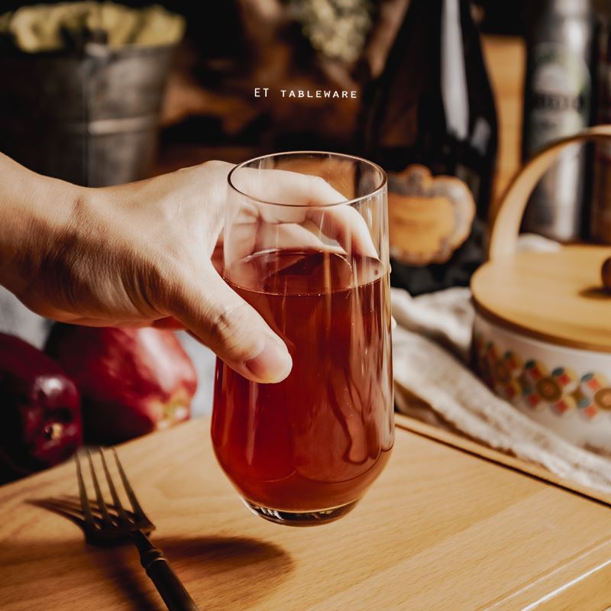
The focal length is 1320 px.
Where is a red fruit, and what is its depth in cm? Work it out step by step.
Pixel: (126, 379)
Edges: (46, 341), (190, 409)
Size in the image = √((190 - 46)² + (409 - 341)²) = 159 px
Real size ≈ 7.9 cm
Depth = focal length × real size / size in the image = 1320 × 7.9 / 159 = 65.6 cm
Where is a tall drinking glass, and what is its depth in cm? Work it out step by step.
Pixel: (321, 329)
Edges: (303, 525), (312, 152)
Size in the image = √((312 - 303)² + (525 - 152)²) = 373 px
Real size ≈ 13.4 cm
Depth = focal length × real size / size in the image = 1320 × 13.4 / 373 = 47.4 cm
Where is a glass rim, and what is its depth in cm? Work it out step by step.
Pixel: (314, 153)
Edges: (227, 176), (387, 178)
Size in the image = √((387 - 227)² + (178 - 176)²) = 160 px
Real size ≈ 5.8 cm
Depth = focal length × real size / size in the image = 1320 × 5.8 / 160 = 47.9 cm
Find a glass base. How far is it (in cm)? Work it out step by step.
Pixel: (300, 516)
Edges: (244, 502), (350, 510)
Size in the image = √((350 - 244)² + (510 - 502)²) = 106 px
Real size ≈ 4.1 cm
Depth = focal length × real size / size in the image = 1320 × 4.1 / 106 = 51.1 cm
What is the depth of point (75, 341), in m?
0.658
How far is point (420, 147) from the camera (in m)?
0.856
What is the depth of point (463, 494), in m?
0.560
